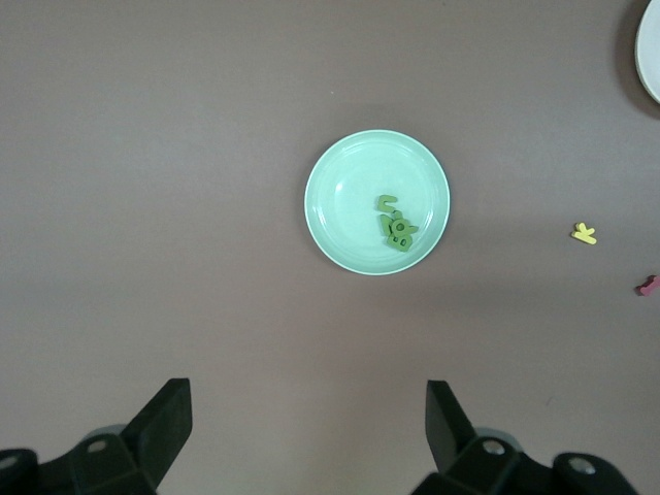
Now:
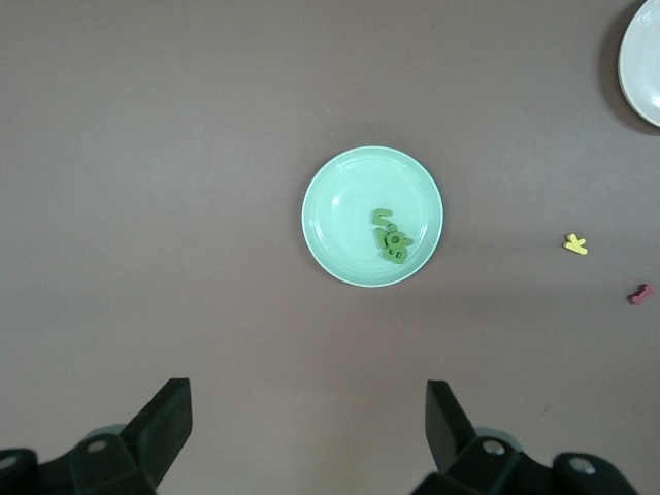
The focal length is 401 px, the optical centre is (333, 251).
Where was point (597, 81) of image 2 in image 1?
[613, 65]
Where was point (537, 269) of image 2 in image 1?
[544, 259]
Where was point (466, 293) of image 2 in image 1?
[471, 282]
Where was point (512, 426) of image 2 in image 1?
[514, 417]
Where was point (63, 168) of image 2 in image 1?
[57, 149]
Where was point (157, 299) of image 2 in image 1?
[155, 285]
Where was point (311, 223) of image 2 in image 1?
[314, 209]
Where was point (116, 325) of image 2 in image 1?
[113, 311]
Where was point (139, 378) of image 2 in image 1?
[137, 366]
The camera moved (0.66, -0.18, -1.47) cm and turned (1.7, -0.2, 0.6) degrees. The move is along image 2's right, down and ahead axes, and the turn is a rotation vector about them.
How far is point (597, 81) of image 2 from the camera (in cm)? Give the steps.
In image 1: (613, 65)
Lens distortion: small
With the camera's turn undone = (613, 65) rotated by (-1.7, 0.2, -0.6) degrees = (609, 76)
Disparity in x = 609 − 597 = 12 px
Pixels from centre = 609 − 333 = 276 px
Depth = (focal length × move right − pixels from centre × move ahead) ÷ disparity = (401 × 0.66 − 276 × (-1.47)) ÷ 12 = (264.66 − (-405.72)) ÷ 12 = 670.38 ÷ 12 = 55.9 cm
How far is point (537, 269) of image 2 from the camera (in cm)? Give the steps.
In image 1: (544, 259)
Lens distortion: small
With the camera's turn undone = (544, 259) rotated by (-1.7, 0.2, -0.6) degrees = (546, 269)
Disparity in x = 546 − 537 = 9 px, too small to triangulate
Estimated depth ≈ 59.7 cm
